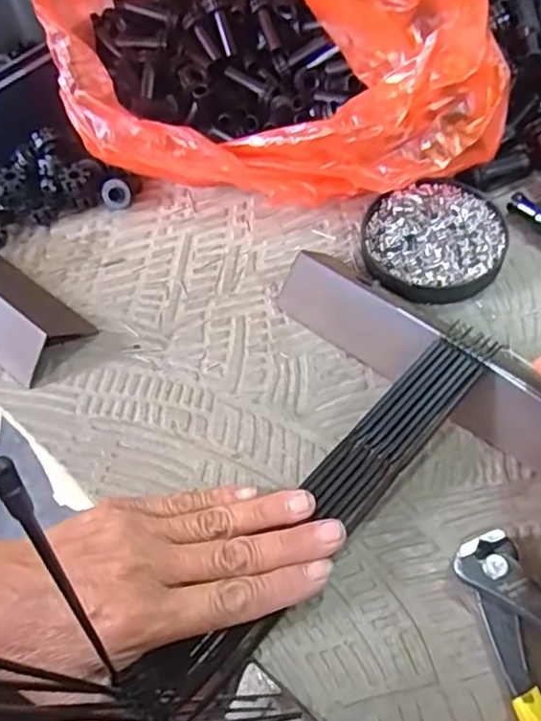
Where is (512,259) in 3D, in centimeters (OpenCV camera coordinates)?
(14.5, -6.0, 38.7)

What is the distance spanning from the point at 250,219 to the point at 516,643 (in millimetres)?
285

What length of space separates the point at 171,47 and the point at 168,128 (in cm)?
8.4

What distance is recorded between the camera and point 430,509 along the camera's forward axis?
1.014 ft

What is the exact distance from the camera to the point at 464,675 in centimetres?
26.9

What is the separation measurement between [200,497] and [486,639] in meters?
0.141

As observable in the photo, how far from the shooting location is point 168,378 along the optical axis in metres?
0.365

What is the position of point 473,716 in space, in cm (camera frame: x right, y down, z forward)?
(8.3, 14.4, 26.1)

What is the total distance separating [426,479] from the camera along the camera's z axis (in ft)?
1.042

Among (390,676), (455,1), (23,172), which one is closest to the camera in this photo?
(390,676)

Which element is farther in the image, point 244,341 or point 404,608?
point 244,341

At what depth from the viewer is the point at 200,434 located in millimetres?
345

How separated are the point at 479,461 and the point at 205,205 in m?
0.240

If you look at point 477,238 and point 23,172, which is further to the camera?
point 23,172

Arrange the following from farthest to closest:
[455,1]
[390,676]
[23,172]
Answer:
[23,172]
[455,1]
[390,676]

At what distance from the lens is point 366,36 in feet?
1.299

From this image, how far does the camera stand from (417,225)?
394 mm

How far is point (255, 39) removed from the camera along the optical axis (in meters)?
0.451

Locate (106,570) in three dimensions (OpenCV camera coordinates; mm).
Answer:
(-68, 88, 280)

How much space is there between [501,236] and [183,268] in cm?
19.0

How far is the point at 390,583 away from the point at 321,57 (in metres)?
0.340

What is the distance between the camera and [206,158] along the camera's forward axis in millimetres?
410

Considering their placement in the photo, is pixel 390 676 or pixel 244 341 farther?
pixel 244 341
